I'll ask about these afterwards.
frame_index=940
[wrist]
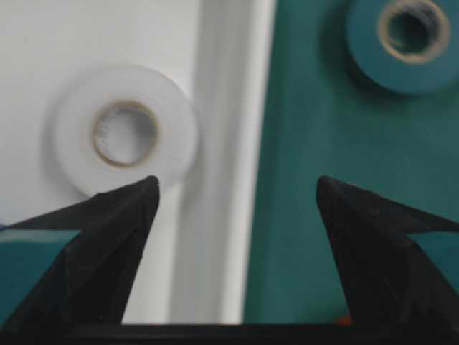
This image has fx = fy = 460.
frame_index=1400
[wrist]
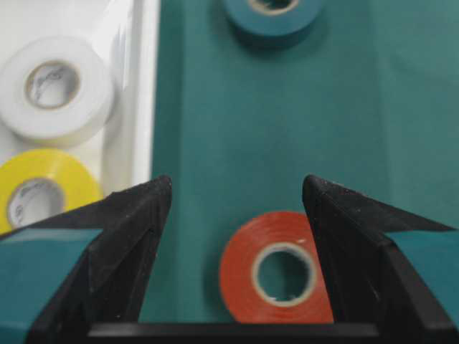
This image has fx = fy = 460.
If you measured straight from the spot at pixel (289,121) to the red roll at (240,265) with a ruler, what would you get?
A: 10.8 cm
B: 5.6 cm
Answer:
A
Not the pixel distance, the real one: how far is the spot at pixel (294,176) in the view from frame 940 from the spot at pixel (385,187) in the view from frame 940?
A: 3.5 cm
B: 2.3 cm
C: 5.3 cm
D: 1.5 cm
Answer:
C
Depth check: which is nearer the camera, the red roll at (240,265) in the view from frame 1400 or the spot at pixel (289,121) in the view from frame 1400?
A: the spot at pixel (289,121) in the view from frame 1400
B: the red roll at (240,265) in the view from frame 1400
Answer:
B
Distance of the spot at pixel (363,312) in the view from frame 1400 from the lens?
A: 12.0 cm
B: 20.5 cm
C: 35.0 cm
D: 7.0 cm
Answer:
A
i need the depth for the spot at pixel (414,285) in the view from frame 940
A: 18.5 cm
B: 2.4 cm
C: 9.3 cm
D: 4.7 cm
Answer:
C
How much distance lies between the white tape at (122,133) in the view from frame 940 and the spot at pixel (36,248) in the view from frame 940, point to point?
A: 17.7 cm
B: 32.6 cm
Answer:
A
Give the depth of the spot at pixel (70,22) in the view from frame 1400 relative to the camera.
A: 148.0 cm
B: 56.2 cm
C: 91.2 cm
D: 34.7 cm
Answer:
D
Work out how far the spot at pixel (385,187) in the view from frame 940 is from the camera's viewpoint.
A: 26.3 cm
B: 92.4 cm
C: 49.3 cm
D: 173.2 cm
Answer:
A
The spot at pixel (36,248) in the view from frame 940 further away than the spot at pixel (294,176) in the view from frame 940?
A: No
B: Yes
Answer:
A
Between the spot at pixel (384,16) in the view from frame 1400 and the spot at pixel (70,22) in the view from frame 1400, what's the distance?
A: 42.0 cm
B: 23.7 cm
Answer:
B
